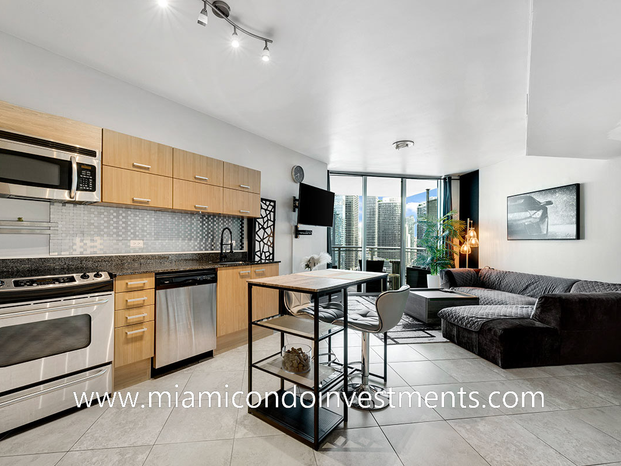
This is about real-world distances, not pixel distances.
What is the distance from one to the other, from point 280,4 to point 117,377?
297cm

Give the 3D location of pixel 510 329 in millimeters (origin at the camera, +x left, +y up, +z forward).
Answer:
(-1880, -905, 2942)

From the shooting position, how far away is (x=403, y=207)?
700 centimetres

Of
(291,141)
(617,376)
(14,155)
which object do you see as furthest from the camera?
(291,141)

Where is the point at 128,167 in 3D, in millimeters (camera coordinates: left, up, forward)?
(1575, 565, 2694)

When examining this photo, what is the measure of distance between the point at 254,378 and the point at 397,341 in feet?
5.87

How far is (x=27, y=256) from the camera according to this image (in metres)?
2.37

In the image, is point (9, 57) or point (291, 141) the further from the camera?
point (291, 141)

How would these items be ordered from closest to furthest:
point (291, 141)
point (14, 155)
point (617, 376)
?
1. point (14, 155)
2. point (617, 376)
3. point (291, 141)

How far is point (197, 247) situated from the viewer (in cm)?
366

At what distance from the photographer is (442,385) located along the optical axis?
259 cm

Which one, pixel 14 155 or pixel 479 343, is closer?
pixel 14 155

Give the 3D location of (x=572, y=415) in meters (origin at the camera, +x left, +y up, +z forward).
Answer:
(-1.80, -1.25, 2.15)

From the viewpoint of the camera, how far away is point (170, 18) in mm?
2074

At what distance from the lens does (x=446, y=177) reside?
7136 mm

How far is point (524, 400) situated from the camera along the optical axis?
2345 mm

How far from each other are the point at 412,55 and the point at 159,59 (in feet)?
6.67

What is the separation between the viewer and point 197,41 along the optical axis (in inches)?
91.1

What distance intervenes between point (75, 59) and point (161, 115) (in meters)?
0.81

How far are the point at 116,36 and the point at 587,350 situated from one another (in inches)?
193

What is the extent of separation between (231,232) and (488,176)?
5199 mm

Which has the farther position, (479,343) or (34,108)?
(479,343)

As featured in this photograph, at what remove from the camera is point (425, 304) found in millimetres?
4249
